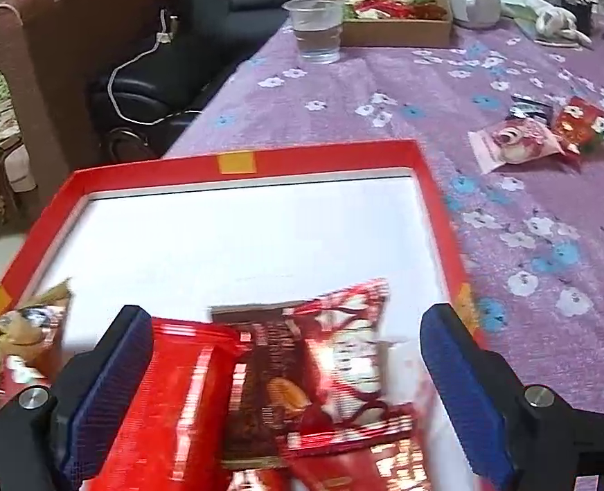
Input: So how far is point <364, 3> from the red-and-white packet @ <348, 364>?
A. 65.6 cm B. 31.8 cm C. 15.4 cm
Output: A
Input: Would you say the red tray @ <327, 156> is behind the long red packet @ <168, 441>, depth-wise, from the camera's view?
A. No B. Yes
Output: B
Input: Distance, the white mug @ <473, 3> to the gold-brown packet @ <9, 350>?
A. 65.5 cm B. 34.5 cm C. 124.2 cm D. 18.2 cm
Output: A
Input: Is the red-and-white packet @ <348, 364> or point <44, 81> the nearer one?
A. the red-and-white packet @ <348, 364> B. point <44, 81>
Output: A
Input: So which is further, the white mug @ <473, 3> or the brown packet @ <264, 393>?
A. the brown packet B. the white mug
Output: B
